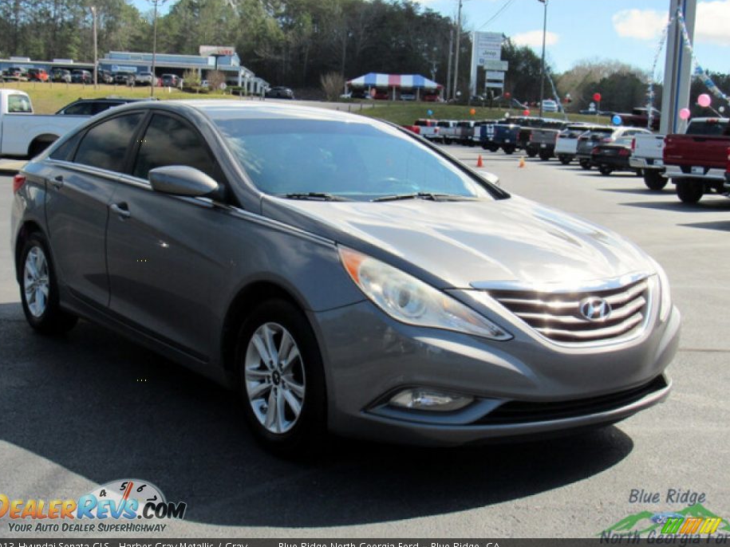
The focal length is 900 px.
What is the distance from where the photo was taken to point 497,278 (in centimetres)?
380

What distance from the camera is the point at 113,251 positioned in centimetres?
537

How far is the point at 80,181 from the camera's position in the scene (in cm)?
590

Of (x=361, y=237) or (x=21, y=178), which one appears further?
(x=21, y=178)

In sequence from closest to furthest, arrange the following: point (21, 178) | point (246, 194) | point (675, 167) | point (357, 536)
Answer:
point (357, 536), point (246, 194), point (21, 178), point (675, 167)

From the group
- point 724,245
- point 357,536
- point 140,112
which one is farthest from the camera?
point 724,245

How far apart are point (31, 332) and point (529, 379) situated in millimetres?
4279

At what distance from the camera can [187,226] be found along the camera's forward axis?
4.79m

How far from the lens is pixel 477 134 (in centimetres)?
5320

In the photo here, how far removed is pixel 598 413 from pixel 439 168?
219cm

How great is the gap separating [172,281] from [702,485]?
280 centimetres

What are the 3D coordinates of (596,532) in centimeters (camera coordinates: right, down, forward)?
(90, 101, 352)

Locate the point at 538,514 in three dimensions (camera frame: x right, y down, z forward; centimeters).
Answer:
(70, 98, 365)

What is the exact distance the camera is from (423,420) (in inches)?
145

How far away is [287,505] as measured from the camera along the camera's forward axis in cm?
371

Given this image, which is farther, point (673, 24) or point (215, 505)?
point (673, 24)

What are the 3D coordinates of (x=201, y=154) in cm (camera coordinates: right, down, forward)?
(-91, -66, 499)

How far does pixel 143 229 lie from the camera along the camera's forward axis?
509cm

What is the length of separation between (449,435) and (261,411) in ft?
3.38

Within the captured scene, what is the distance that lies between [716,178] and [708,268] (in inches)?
362

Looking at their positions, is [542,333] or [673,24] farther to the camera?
[673,24]

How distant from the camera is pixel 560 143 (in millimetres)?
36913

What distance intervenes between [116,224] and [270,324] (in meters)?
1.68
